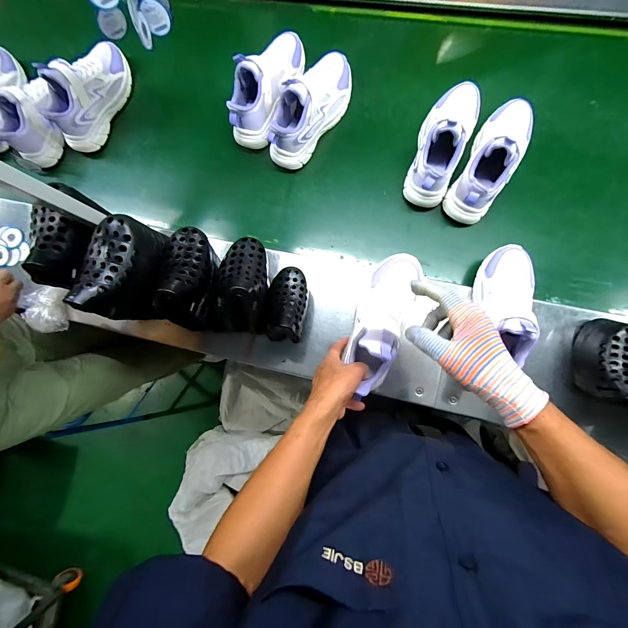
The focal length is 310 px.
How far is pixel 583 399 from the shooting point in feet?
1.762

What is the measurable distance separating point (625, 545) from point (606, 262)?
20.54 inches

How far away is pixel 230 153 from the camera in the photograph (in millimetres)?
696

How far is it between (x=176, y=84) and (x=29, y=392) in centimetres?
77.4

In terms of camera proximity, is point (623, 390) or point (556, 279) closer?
point (623, 390)

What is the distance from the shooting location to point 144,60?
2.315ft

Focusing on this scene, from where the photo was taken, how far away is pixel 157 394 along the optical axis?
4.538 ft

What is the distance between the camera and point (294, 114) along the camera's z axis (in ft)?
2.042

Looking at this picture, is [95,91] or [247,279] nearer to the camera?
[247,279]

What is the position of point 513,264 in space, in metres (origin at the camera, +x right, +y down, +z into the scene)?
(0.342, -0.085, 0.527)

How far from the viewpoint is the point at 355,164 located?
64.5cm

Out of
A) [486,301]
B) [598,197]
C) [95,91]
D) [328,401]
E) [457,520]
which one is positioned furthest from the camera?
[95,91]

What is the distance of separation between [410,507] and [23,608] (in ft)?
6.257

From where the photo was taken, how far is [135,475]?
1581mm

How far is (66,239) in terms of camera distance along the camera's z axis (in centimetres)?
45.8

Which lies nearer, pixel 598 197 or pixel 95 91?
pixel 598 197

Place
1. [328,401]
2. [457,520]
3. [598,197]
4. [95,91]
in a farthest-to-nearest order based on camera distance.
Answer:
1. [95,91]
2. [598,197]
3. [328,401]
4. [457,520]

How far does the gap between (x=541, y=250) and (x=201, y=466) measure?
120.4 centimetres

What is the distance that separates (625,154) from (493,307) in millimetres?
431

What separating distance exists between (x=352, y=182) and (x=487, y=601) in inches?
25.35

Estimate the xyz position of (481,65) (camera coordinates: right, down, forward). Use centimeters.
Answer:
(33.6, -50.0, 61.7)

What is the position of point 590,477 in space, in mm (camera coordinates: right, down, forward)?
(253, 149, 281)

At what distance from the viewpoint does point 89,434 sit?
1434 millimetres
